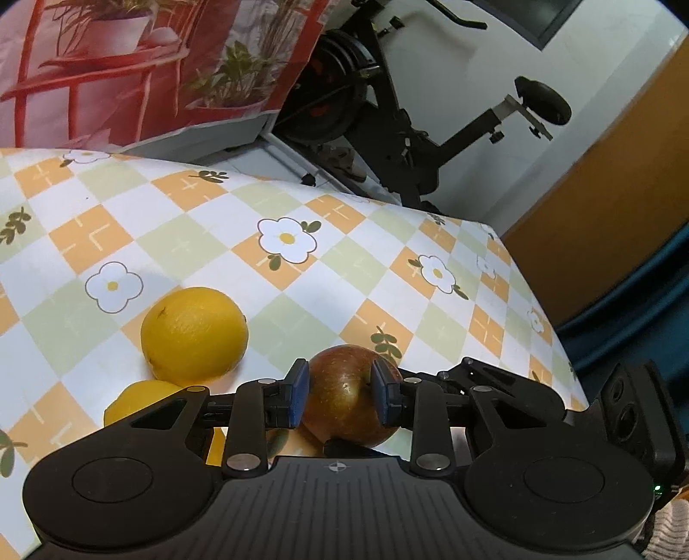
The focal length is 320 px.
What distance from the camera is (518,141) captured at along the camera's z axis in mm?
1052

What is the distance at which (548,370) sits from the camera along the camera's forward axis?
37.0cm

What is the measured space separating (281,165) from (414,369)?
1.13 meters

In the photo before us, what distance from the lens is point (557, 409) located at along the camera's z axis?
0.17m

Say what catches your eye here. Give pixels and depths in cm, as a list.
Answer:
- exercise bike (387,107): 99.4 cm

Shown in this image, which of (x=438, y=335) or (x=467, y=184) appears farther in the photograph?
(x=467, y=184)

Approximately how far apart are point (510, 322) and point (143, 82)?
858 millimetres

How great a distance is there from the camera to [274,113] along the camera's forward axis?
1075mm

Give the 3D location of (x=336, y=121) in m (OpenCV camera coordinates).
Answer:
(-0.008, -0.644, 1.107)

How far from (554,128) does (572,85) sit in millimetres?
214

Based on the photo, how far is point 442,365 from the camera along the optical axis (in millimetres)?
285

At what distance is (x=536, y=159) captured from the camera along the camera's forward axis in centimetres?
104.9

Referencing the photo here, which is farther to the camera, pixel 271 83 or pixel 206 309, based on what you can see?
pixel 271 83

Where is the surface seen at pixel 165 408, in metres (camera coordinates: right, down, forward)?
(-0.052, 0.035, 0.082)

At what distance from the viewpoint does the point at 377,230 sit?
1.190ft

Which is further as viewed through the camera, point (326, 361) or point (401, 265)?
point (401, 265)

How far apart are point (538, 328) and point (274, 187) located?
0.42m

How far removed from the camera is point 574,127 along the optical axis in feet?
2.91
